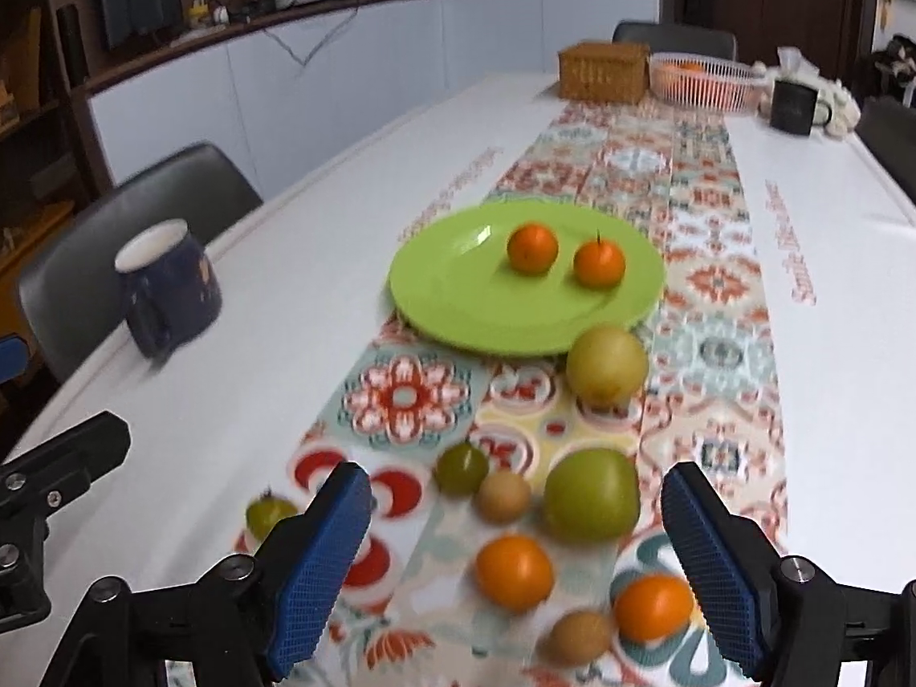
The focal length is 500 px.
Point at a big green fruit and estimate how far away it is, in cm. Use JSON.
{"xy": [591, 489], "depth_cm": 21.0}
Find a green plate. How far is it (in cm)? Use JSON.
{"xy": [453, 282], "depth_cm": 40.3}
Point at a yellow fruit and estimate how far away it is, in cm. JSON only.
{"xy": [609, 358], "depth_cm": 27.7}
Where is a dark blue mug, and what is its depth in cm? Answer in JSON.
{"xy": [163, 268], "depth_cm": 32.3}
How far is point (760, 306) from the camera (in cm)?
37.4
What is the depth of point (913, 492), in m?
0.226
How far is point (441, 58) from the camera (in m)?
1.821
